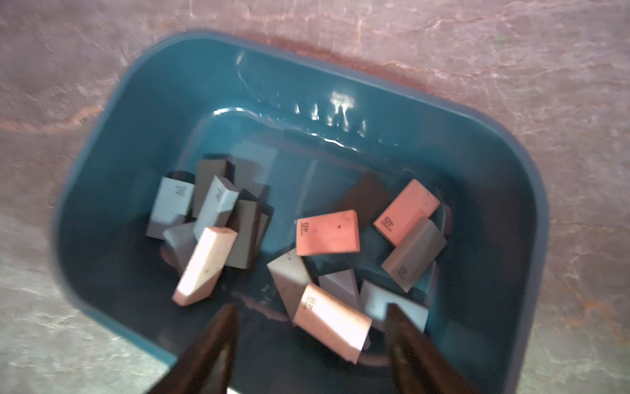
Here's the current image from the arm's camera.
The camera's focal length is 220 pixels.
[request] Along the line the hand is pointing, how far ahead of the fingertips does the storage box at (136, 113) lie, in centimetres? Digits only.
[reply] 9.0
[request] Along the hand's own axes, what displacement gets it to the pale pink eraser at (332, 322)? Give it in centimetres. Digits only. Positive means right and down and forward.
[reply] [+1.3, +4.1, +2.7]
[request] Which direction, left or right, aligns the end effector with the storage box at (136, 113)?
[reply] left
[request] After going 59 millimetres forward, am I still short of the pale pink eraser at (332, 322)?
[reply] No
